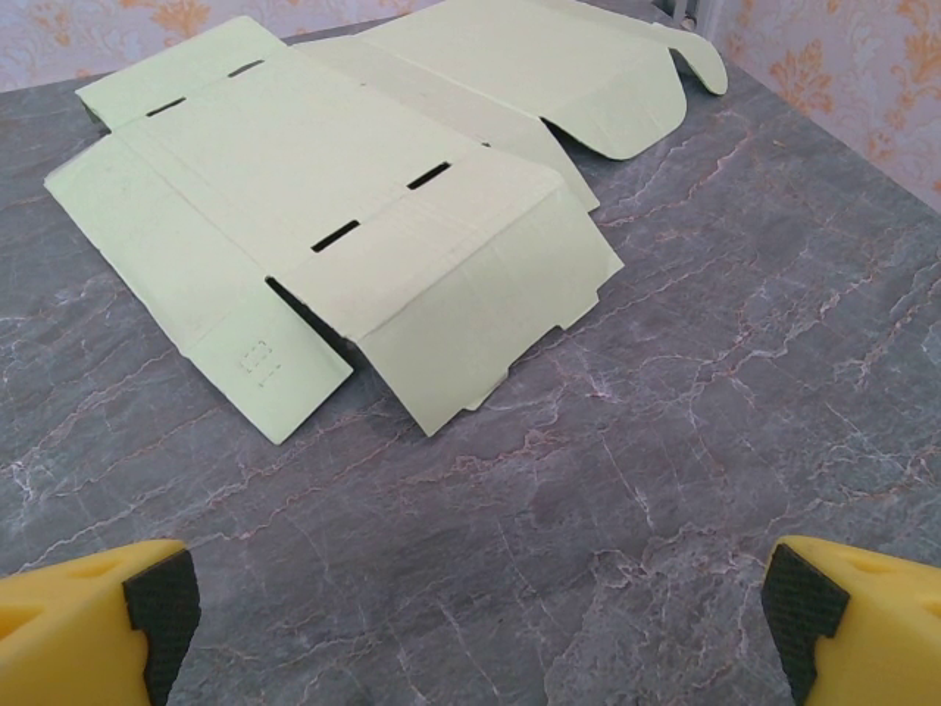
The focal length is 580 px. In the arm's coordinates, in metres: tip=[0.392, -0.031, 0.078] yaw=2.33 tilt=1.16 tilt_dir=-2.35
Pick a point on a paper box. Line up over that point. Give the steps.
Paper box: pixel (355, 205)
Spot straight below the gripper: (499, 656)
Gap right in the picture ~ -0.049 m
Gap up in the picture ~ 0.147 m
Picture right, in the arm's axes = (cos(yaw), sin(yaw)) = (cos(2.33), sin(2.33)) = (-0.688, 0.725)
Picture up, in the arm's axes = (-sin(yaw), cos(yaw)) = (-0.725, -0.688)
Move = gap right * picture right + gap up * picture up = -0.049 * (-0.688, 0.725) + 0.147 * (-0.725, -0.688) = (-0.073, -0.137) m
New position = tip + move = (0.392, -0.031) + (-0.073, -0.137) = (0.319, -0.168) m
Distance to move = sqrt((-0.073)**2 + (-0.137)**2) = 0.155 m
Lined up to begin with (within 0.02 m)? 0.155 >= 0.02, so no
